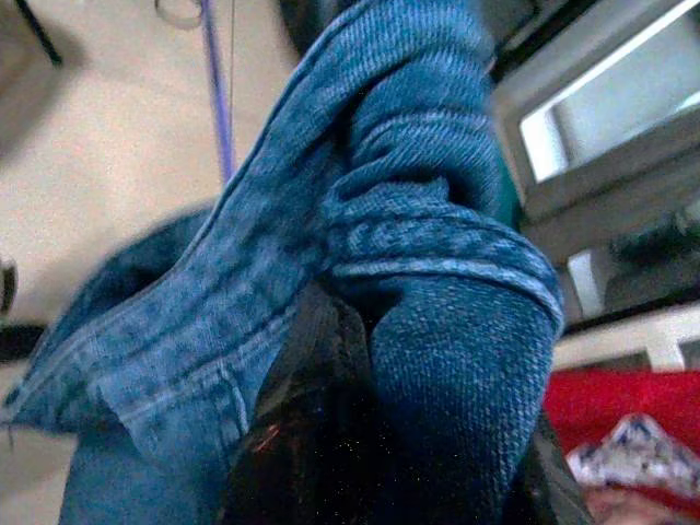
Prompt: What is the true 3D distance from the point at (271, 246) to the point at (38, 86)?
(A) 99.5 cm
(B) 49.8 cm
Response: (A) 99.5 cm

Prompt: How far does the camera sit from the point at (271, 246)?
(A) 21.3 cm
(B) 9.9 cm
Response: (B) 9.9 cm

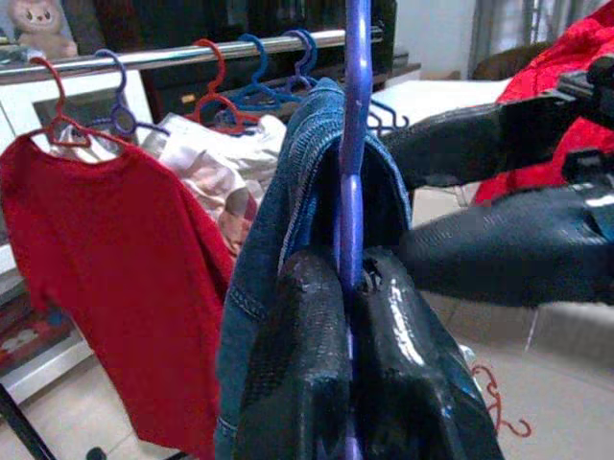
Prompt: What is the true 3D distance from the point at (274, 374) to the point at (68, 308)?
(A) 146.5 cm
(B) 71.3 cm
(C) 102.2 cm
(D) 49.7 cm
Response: (B) 71.3 cm

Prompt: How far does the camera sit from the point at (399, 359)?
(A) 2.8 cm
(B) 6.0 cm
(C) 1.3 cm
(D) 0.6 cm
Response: (B) 6.0 cm

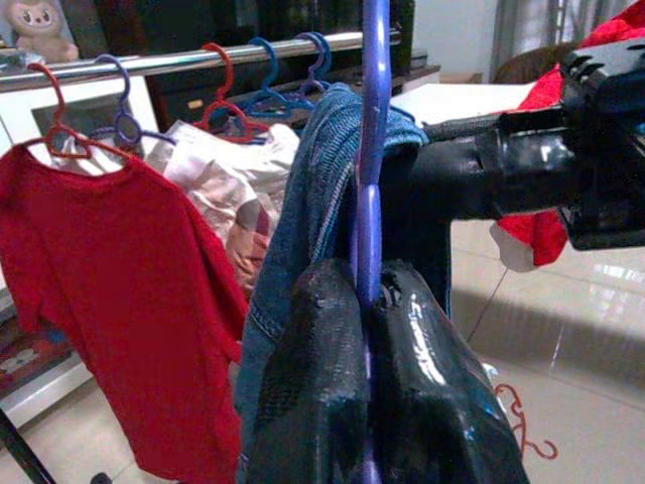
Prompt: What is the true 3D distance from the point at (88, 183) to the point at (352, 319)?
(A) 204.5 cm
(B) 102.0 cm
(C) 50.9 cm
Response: (C) 50.9 cm

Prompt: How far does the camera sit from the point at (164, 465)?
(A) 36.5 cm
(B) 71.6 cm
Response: (B) 71.6 cm

